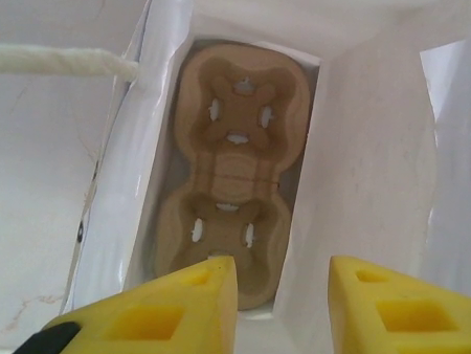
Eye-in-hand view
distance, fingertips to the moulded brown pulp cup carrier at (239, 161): 0.242 m
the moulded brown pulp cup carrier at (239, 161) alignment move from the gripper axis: left: 0.033 m, then down: 0.100 m
